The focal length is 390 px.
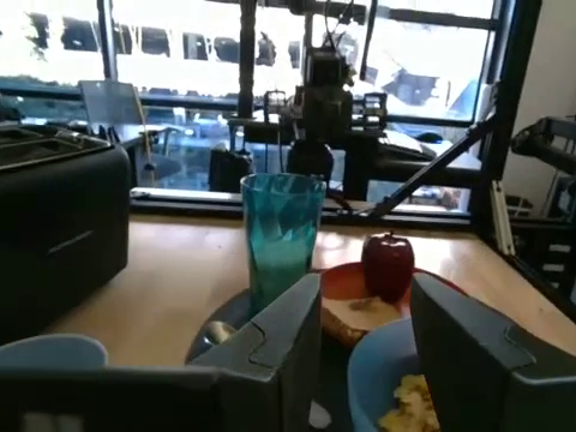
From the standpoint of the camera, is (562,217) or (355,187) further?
(355,187)

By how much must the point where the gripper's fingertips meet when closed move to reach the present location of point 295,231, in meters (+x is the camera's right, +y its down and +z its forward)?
(-0.012, -0.004, 0.302)

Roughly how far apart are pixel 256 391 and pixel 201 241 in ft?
2.011

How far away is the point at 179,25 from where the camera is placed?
3.408 metres

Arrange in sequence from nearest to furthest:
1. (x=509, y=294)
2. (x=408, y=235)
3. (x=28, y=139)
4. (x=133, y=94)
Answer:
(x=28, y=139), (x=509, y=294), (x=408, y=235), (x=133, y=94)

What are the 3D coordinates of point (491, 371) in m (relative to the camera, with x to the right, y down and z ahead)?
(0.033, 0.025, 0.059)

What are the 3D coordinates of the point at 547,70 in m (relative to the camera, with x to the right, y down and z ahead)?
(2.111, -1.189, 2.936)

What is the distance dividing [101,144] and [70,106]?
3551 millimetres

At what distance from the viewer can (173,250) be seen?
1.993 ft

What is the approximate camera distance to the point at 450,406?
0.076 m

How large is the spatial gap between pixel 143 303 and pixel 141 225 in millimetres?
261

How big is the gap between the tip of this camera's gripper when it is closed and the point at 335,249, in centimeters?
55.4

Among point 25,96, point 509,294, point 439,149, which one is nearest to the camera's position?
point 509,294

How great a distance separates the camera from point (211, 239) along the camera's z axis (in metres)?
0.657

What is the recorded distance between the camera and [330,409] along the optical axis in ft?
1.052

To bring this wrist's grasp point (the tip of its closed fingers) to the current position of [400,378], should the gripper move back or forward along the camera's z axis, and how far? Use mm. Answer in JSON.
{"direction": "forward", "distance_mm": 210}

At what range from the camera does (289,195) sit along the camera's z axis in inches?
15.48

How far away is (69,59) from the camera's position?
3526 mm

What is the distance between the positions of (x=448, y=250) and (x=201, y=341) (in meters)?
0.467

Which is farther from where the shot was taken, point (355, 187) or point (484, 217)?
point (355, 187)

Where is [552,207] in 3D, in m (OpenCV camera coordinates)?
(2.327, -0.080, 3.171)

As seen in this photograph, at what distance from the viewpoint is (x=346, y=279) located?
20.18 inches

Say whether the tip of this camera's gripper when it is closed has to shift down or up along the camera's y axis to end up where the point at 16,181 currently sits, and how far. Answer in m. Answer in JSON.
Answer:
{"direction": "up", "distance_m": 0.048}

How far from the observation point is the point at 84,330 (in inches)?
16.17

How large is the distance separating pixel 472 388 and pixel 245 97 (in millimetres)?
1185

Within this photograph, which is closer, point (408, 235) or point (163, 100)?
point (408, 235)

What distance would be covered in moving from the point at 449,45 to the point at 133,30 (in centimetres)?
274.3
